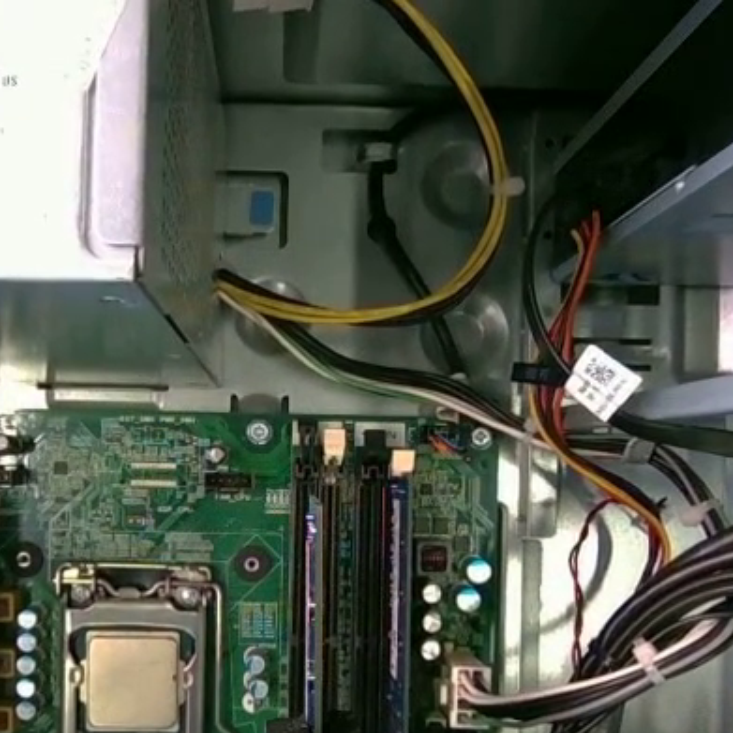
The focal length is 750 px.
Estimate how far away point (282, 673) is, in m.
0.242
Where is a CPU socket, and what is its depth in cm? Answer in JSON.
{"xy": [134, 688], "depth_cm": 23.7}
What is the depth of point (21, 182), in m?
0.103
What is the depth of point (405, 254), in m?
0.252
